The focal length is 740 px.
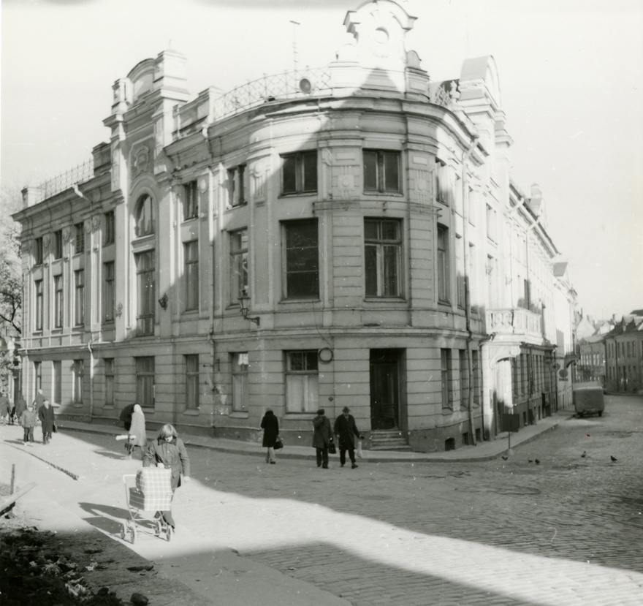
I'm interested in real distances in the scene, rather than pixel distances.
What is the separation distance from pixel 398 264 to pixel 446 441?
6331 millimetres

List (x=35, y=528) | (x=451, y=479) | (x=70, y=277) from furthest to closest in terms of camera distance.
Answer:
(x=70, y=277)
(x=451, y=479)
(x=35, y=528)

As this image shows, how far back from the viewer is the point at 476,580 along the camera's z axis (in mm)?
8688

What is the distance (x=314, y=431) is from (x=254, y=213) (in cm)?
880

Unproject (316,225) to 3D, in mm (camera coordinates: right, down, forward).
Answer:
(-158, -2580, 24500)

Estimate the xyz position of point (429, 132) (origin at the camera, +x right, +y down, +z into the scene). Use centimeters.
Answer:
(366, -578, 2497)

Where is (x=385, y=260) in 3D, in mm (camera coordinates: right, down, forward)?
(2130, -1412, 24500)

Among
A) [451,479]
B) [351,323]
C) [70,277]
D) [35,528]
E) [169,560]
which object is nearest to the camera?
[169,560]

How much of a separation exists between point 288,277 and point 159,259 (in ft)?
27.2

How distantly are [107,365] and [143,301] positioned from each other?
449cm

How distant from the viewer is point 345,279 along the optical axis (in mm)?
23875

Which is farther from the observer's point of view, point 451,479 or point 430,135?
point 430,135

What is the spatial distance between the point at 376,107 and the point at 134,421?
12.4 m

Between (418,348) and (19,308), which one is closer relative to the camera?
(418,348)

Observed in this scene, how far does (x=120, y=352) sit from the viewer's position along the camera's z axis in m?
33.3

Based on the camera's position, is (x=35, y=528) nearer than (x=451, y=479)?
Yes

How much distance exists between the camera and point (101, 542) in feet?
35.6

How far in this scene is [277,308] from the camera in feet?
80.9

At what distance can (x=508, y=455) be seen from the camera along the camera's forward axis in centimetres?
2441

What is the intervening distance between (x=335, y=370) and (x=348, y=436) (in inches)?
150

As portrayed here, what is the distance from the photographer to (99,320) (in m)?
35.2

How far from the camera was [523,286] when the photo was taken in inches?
1682

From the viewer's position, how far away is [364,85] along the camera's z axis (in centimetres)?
2425
